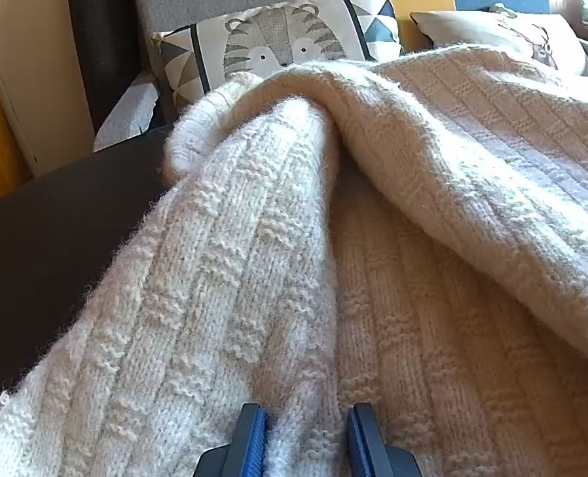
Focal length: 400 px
farther from lens, the black table located at 2,271 or point 42,222: point 42,222
depth at point 213,319: 12.9 centimeters
the cream knit sweater located at 441,284 distance from viewpoint: 14.3 centimeters
the black table located at 2,271 to point 120,321 dist: 23.6 centimeters
point 18,185 observed depth: 103.5 centimeters
farther target (point 188,450, point 120,321): point 120,321
depth at point 310,366: 12.4 centimeters
point 341,47 depth: 77.1 centimeters
